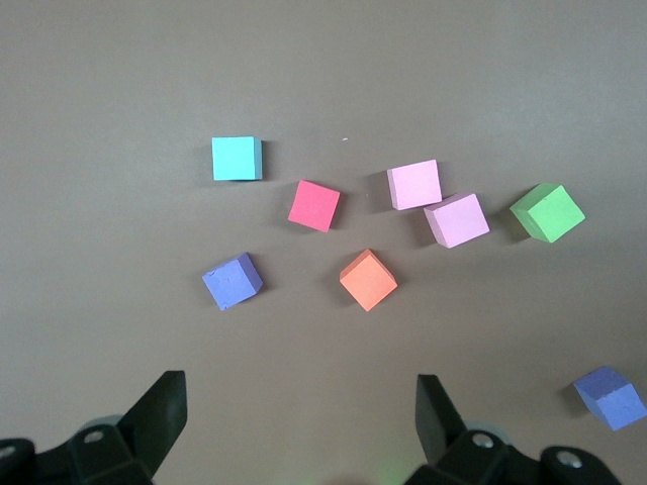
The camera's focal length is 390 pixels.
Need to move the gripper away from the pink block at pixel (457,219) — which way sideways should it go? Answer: left
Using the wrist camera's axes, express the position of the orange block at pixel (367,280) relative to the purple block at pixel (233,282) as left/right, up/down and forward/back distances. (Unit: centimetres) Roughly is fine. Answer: 20 cm to the right; 0 cm up; 1 cm back
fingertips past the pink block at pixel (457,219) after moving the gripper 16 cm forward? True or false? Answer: false
